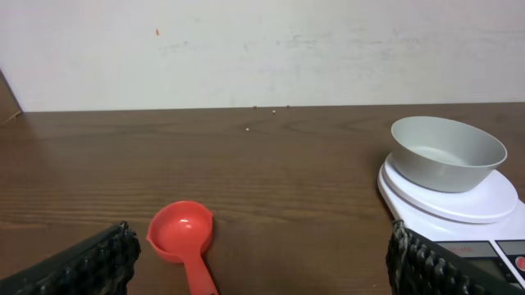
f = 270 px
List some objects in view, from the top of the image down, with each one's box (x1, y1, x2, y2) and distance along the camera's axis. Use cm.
1. gray bowl: [391, 116, 507, 193]; 36.1 cm
2. white kitchen scale: [378, 155, 525, 289]; 27.6 cm
3. red plastic scoop: [147, 201, 218, 295]; 29.0 cm

